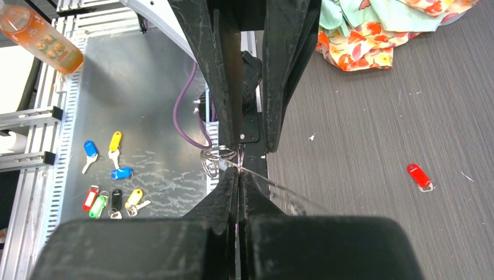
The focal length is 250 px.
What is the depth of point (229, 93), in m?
0.129
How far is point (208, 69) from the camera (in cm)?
12.1
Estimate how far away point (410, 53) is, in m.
0.557
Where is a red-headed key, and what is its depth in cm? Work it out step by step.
Pixel: (91, 195)
Opposite edges: (85, 211), (96, 186)
Apparent size = sqrt((96 - 85)^2 + (211 - 186)^2) = 27 px
Physical size ≈ 5.8 cm
Depth = focal length * physical size / apparent size = 250 * 5.8 / 27 = 53.7 cm
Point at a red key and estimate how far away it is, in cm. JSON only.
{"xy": [416, 172], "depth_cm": 47.9}
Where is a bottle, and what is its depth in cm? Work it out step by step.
Pixel: (26, 28)
Opposite edges: (28, 50), (47, 22)
Apparent size = sqrt((47 - 28)^2 + (50 - 22)^2) = 34 px
Physical size ≈ 7.6 cm
Depth = focal length * physical size / apparent size = 250 * 7.6 / 34 = 55.9 cm
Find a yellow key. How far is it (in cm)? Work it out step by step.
Pixel: (117, 135)
Opposite edges: (112, 151), (118, 131)
Apparent size = sqrt((118 - 112)^2 + (151 - 131)^2) = 21 px
Physical size ≈ 4.8 cm
Depth = focal length * physical size / apparent size = 250 * 4.8 / 21 = 57.1 cm
